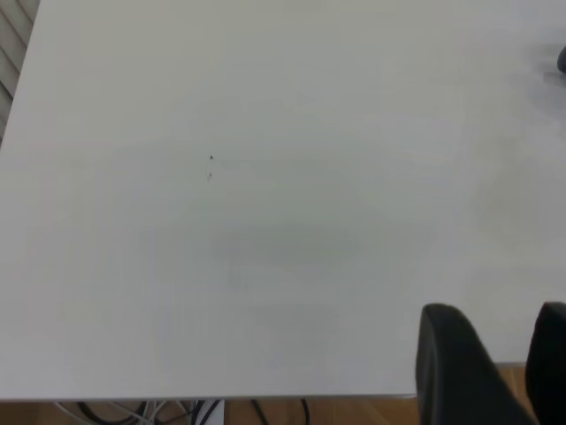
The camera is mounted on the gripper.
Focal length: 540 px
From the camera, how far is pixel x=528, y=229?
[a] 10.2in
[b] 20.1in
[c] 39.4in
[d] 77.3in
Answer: b
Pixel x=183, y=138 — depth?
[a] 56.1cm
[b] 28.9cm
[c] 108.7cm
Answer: a
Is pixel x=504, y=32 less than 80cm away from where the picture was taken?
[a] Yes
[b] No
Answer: a
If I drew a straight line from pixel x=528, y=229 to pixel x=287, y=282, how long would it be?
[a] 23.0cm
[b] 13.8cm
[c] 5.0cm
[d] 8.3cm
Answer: a
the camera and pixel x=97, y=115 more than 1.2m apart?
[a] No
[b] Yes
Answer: a
